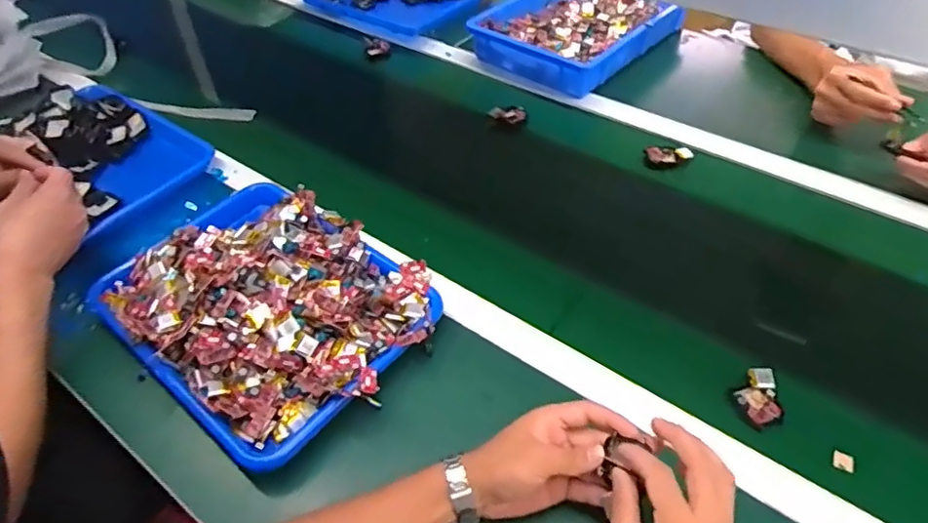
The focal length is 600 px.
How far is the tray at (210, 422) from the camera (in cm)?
64.1
